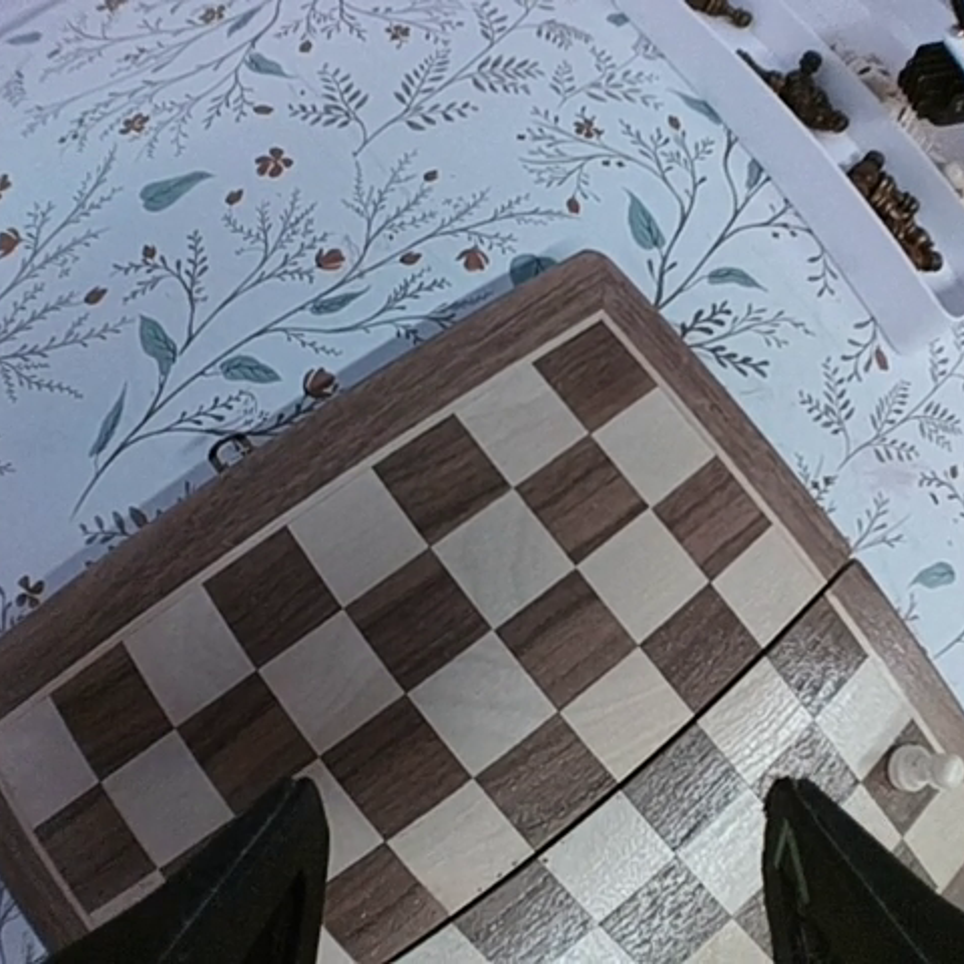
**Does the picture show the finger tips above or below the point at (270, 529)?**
below

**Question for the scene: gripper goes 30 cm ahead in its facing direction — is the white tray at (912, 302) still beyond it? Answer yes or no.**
no

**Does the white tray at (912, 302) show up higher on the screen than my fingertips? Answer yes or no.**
yes

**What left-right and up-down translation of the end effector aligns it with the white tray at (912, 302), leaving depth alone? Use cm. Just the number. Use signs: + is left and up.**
(-15.8, +4.2)

